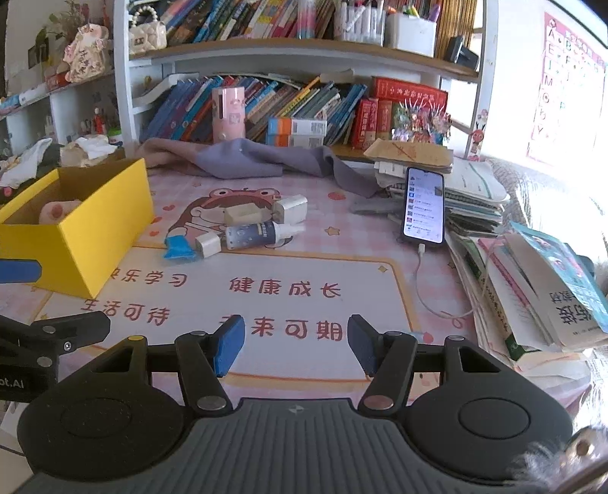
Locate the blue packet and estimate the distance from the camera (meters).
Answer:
(179, 247), 0.371 meters

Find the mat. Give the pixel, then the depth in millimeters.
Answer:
(342, 266), 386 millimeters

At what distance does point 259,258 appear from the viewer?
393mm

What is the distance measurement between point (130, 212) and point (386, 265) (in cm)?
39.5

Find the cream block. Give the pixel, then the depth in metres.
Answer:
(243,213), 0.436 metres

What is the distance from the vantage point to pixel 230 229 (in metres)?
0.39

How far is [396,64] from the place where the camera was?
0.60 m

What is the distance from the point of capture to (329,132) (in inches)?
27.83

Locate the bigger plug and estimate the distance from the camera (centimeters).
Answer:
(291, 208), 43.8 centimeters

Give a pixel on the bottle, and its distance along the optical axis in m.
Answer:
(255, 234), 0.395 m

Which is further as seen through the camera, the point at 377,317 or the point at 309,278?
the point at 309,278

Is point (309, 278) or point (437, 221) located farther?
point (437, 221)

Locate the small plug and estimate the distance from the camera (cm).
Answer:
(208, 244), 37.8 cm

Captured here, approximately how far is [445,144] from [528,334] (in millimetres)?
600

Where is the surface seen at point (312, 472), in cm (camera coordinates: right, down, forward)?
(0.3, 3.7, 3.8)

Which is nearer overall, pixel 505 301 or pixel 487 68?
pixel 505 301

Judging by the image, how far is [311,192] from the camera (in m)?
0.58

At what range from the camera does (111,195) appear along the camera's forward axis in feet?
1.09

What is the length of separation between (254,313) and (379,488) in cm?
28.9

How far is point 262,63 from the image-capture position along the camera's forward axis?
2.404ft

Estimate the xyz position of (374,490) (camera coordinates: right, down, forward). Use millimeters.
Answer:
(13, 39, 33)

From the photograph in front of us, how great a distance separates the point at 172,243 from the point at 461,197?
50.8cm

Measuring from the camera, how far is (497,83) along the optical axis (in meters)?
0.69
